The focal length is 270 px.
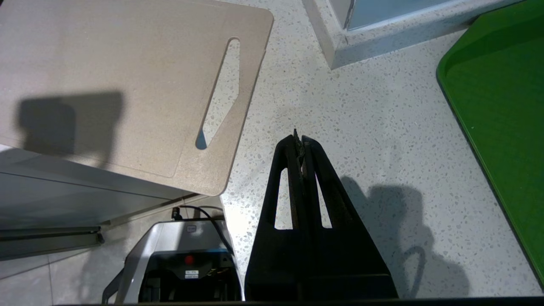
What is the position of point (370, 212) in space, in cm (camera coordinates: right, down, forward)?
(10.0, 6.0, 28.0)

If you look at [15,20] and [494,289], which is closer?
[494,289]

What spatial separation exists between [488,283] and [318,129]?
0.724 feet

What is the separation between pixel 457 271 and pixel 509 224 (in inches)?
2.88

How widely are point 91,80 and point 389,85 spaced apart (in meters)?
0.338

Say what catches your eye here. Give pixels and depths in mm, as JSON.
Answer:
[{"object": "green tray", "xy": [501, 85], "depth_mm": 296}]

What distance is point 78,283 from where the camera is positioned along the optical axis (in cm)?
103.7

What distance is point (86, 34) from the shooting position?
12.93 inches

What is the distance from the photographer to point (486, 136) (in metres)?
0.286

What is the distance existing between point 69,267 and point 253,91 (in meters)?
1.180

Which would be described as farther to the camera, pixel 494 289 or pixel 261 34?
pixel 261 34

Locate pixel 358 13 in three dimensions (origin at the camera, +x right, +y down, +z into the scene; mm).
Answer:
(82, -134, 259)

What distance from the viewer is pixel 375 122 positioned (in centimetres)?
30.1

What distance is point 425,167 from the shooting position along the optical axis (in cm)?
28.6

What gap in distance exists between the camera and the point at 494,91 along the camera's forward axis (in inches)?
11.62

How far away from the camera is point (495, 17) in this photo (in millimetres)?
280

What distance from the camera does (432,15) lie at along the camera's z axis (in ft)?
0.919
